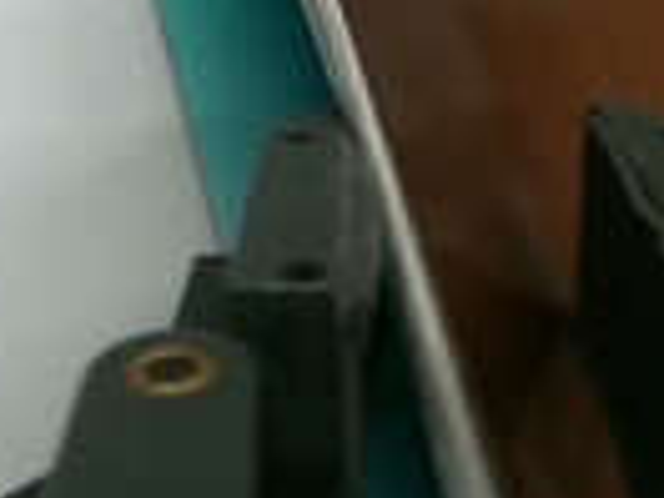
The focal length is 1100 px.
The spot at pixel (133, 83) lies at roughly 12.4 centimetres from the camera.
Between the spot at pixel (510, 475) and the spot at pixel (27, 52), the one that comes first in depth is the spot at pixel (510, 475).
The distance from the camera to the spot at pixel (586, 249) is 9.8 centimetres.
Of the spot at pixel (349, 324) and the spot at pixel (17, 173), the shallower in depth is the spot at pixel (349, 324).
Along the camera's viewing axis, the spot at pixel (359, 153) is 9.4 centimetres out.
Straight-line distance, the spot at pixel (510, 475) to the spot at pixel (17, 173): 6.0 centimetres.
